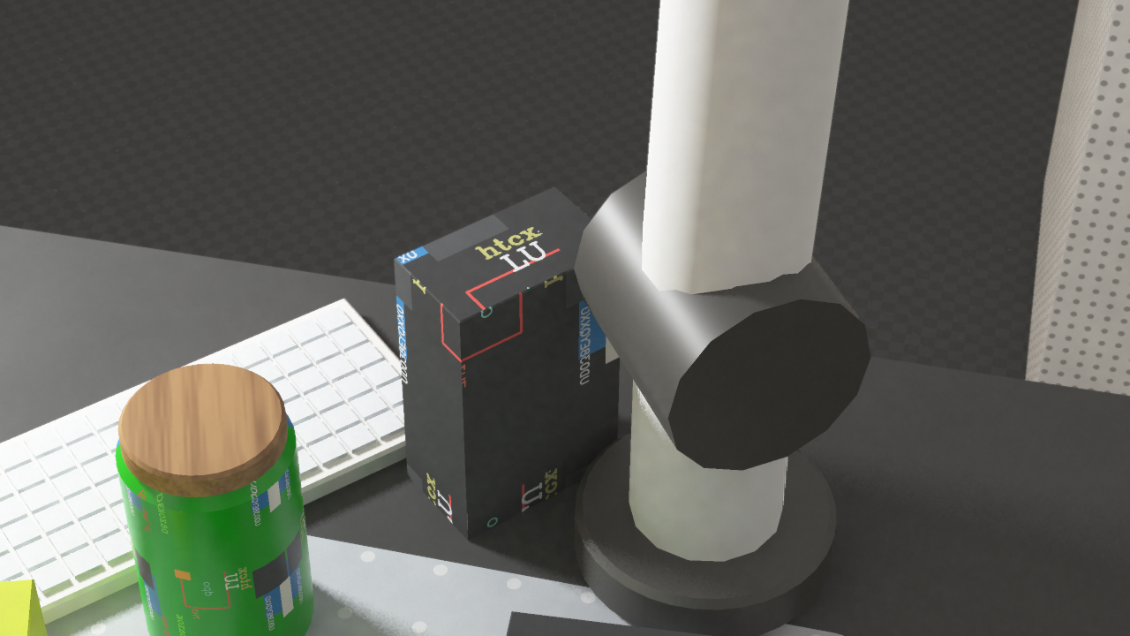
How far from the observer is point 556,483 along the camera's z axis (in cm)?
125.4

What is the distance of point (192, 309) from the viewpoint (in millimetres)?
1375

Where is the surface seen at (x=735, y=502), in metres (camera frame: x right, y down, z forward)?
(0.089, 0.095, 1.148)

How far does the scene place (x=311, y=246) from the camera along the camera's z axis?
282.8 cm

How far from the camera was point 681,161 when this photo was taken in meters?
1.012

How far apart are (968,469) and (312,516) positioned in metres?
0.377

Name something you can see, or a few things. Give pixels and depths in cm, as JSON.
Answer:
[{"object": "box", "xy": [502, 364], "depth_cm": 116.3}]

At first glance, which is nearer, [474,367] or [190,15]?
[474,367]

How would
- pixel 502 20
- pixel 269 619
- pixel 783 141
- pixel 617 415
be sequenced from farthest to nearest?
pixel 502 20 > pixel 617 415 > pixel 269 619 > pixel 783 141

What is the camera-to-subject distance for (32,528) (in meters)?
1.216

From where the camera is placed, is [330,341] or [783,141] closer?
[783,141]

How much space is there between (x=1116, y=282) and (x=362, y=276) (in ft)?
3.172

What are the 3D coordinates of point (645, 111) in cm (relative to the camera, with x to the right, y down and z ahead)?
(11.1, -28.3, 304.1)

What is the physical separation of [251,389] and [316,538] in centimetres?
15.7

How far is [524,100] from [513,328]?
1933 millimetres

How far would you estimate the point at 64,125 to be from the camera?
9.882 ft

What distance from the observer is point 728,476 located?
1.132m

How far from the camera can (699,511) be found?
1.151 metres
